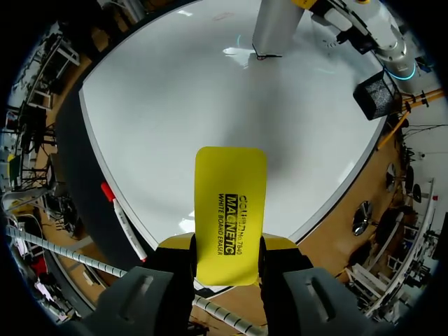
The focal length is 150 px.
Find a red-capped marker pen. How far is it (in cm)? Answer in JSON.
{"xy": [129, 234], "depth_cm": 19.4}
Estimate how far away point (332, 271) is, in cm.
21.5
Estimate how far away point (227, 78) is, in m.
0.196
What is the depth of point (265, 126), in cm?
19.7
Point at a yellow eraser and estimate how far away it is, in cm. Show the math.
Position in the image: (229, 173)
Edge pixels: (194, 216), (262, 216)
Apparent size = 262 - 194 = 68 px
Real size ~ 4.4 cm
Depth = focal length * real size / apparent size = 150 * 4.4 / 68 = 9.7 cm
